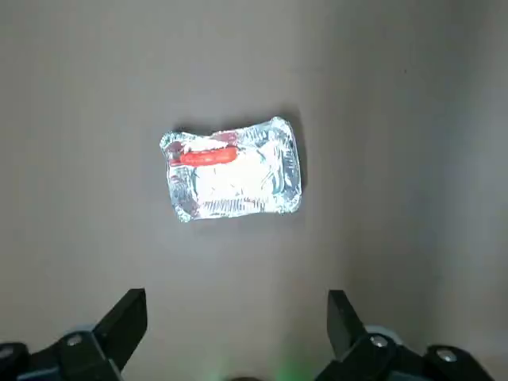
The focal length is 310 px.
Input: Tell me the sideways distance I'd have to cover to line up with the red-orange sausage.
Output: Left by 5.2 cm.
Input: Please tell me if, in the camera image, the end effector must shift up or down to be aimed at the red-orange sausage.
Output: Up.
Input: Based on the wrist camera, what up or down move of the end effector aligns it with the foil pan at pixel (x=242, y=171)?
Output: Up by 4.3 cm.
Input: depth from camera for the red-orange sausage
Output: Approx. 52.4 cm.
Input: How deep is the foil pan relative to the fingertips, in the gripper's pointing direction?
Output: Approx. 38.6 cm.
